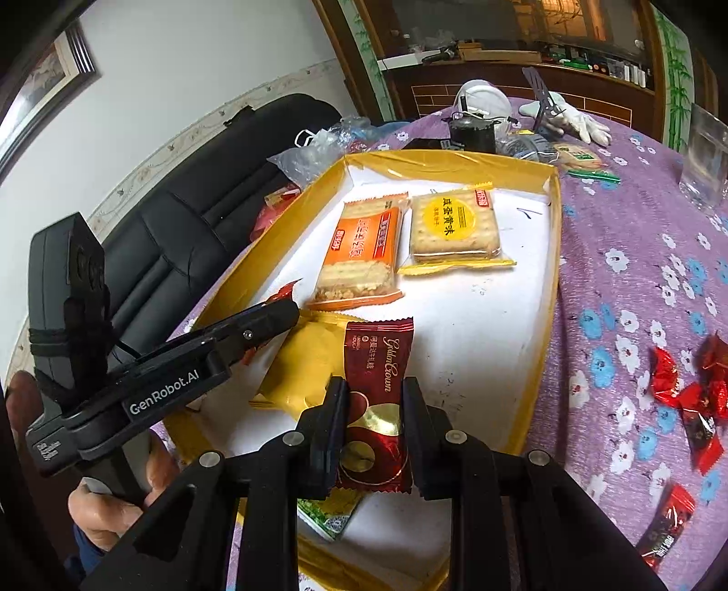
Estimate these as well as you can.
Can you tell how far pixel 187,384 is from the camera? 8.4cm
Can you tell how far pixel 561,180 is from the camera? 23.4cm
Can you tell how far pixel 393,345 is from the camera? 13.1cm
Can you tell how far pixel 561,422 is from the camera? 11.4cm
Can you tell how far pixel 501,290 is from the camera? 17.7cm
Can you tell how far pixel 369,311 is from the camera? 20.0cm
